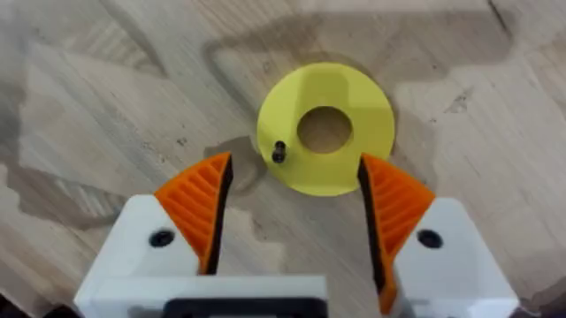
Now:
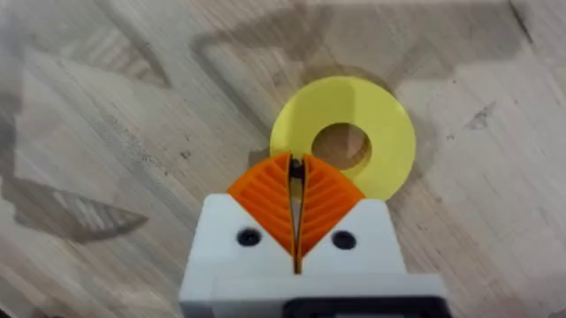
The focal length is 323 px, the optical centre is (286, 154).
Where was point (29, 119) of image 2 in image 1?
[33, 109]
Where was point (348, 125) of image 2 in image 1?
[331, 109]
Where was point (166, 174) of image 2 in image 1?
[163, 161]
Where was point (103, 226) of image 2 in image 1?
[103, 212]
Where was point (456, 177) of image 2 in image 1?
[440, 159]
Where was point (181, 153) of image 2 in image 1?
[178, 140]
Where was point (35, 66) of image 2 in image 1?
[39, 58]
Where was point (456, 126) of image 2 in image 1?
[438, 110]
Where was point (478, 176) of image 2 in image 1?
[460, 158]
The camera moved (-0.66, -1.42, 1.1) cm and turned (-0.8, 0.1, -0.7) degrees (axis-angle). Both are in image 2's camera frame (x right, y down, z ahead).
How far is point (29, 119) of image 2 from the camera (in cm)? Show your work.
Same point in image 1: (33, 109)
Lens distortion: small
With the camera's turn undone = (33, 109) rotated by (0.8, -0.1, 0.7) degrees = (32, 101)
Parallax in y = 101 − 119 = -18 px
Pixels from centre = 101 − 154 = -53 px
Depth = (focal length × move down − pixels from centre × move ahead) ÷ parallax = (323 × (-1.42) − (-53) × 1.1) ÷ (-18) = (-458.66 − (-58.3)) ÷ (-18) = -400.36 ÷ (-18) = 22.2 cm
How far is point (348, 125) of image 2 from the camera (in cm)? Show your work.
Same point in image 1: (331, 109)
Lens distortion: small
With the camera's turn undone = (331, 109) rotated by (0.8, -0.1, 0.7) degrees = (331, 105)
Parallax in y = 105 − 125 = -20 px
Pixels from centre = 105 − 154 = -49 px
Depth = (focal length × move down − pixels from centre × move ahead) ÷ parallax = (323 × (-1.42) − (-49) × 1.1) ÷ (-20) = (-458.66 − (-53.9)) ÷ (-20) = -404.76 ÷ (-20) = 20.2 cm
